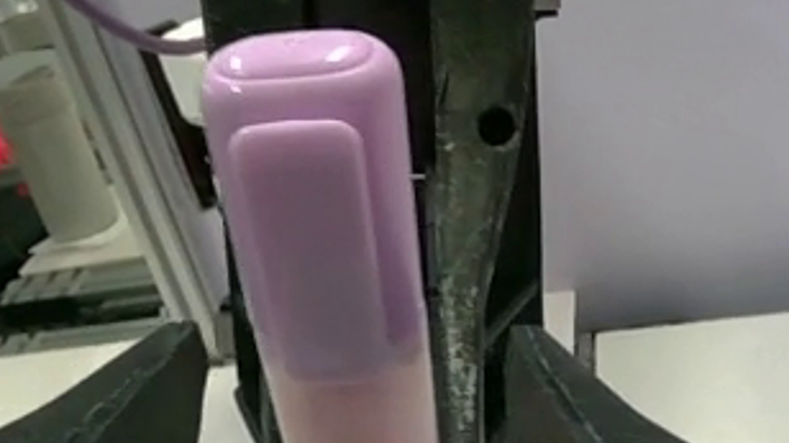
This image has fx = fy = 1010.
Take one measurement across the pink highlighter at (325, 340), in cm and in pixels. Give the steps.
Physical size ≈ 2.3 cm
Endpoints: (260, 347), (425, 331)
Apparent size = √((425 − 260)² + (347 − 331)²) = 166 px
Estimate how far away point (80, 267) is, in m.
1.09
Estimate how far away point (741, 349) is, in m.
0.69
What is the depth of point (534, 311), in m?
0.23
